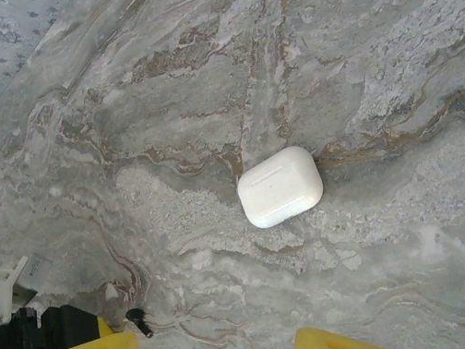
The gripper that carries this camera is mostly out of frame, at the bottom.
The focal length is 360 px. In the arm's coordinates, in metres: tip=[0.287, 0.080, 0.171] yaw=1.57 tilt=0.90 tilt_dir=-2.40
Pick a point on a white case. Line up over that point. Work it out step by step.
White case: pixel (280, 186)
Going straight down, the gripper lands at: (389, 303)
Error right in the image ≈ -0.055 m
Error up in the image ≈ 0.076 m
Image right, in the arm's axes = (cos(yaw), sin(yaw)) = (cos(1.57), sin(1.57)) = (0.001, 1.000)
Image up, in the arm's axes = (-sin(yaw), cos(yaw)) = (-1.000, 0.001)
Move = error right × image right + error up × image up = -0.055 × (0.001, 1.000) + 0.076 × (-1.000, 0.001) = (-0.076, -0.055) m
New position = tip + move = (0.287, 0.080) + (-0.076, -0.055) = (0.211, 0.025) m
Length of the move = √((-0.076)² + (-0.055)²) = 0.094 m
Lined up before moving (within 0.02 m)? 0.094 ≥ 0.02, so no
